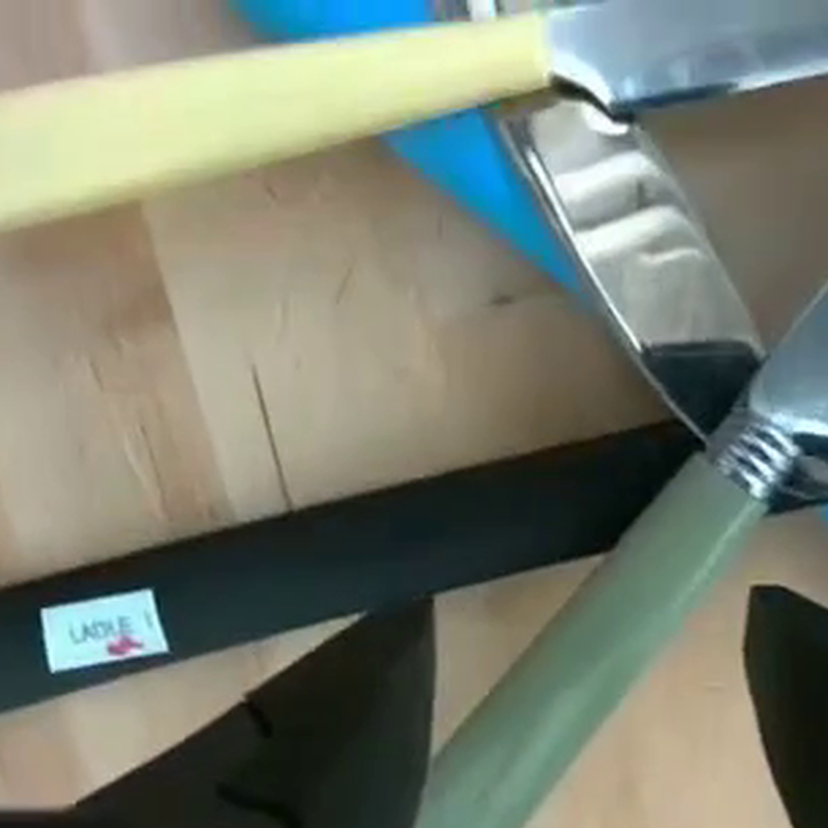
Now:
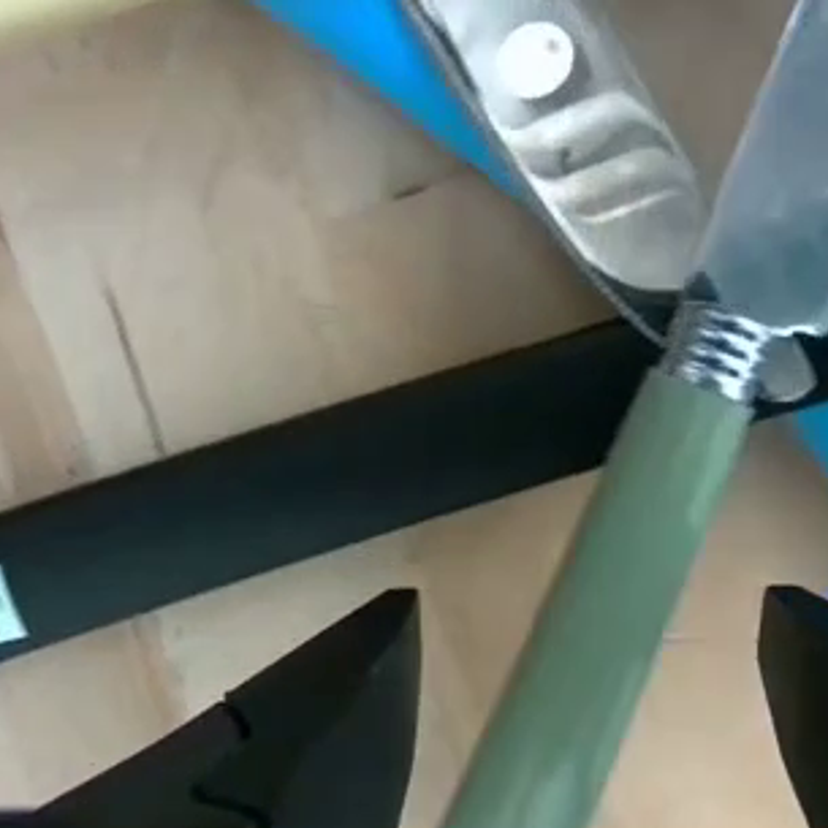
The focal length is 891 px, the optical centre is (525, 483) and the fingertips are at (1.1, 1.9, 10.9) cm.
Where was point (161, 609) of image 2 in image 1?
[279, 635]
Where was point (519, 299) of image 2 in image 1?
[589, 399]
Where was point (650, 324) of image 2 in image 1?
[702, 430]
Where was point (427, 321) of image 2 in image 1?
[512, 411]
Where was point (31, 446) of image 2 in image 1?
[182, 493]
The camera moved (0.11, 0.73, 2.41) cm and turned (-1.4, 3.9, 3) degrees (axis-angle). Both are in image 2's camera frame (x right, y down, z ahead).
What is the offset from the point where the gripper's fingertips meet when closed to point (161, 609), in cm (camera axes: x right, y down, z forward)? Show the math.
In image 1: (279, 635)
Lens distortion: small
Corrected for the turn = (279, 635) rotated by (1.4, -3.9, -3) degrees = (222, 630)
Parallax in x = 222 - 161 = 61 px
Pixels from centre = 222 - 525 = -303 px
Depth = (focal length * move right - pixels from centre * move ahead) / parallax = (891 * 0.11 - (-303) * 2.41) / 61 = (98.01 - (-730.23)) / 61 = 828.24 / 61 = 13.6 cm
Right of the camera = (x - centre x) * depth / focal length = (161 - 525) * 13.6 / 891 = -5.6 cm
Down from the camera = (y - centre y) * depth / focal length = (609 - 483) * 13.6 / 891 = 1.9 cm
From the fingertips = (right, down, depth) - fingertips = (-5.6, 1.9, 13.6) - (1.1, 1.9, 10.9) = (-6.7, 0.0, 2.7) cm
Between the fingers? no
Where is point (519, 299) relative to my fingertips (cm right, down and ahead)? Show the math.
In image 1: (589, 399)
Lens distortion: small
Corrected for the turn = (589, 399) rotated by (1.4, -3.9, -3) degrees = (523, 376)
Parallax in y = 376 - 299 = 77 px
Pixels from centre = 376 - 483 = -107 px
Depth = (focal length * move down - pixels from centre * move ahead) / parallax = (891 * 0.73 - (-107) * 2.41) / 77 = (650.43 - (-257.87)) / 77 = 908.3 / 77 = 11.8 cm
Right of the camera = (x - centre x) * depth / focal length = (519 - 525) * 11.8 / 891 = -0.1 cm
Down from the camera = (y - centre y) * depth / focal length = (299 - 483) * 11.8 / 891 = -2.4 cm
From the fingertips = (right, down, depth) - fingertips = (-0.1, -2.4, 11.8) - (1.1, 1.9, 10.9) = (-1.2, -4.3, 0.9) cm
Between the fingers? no
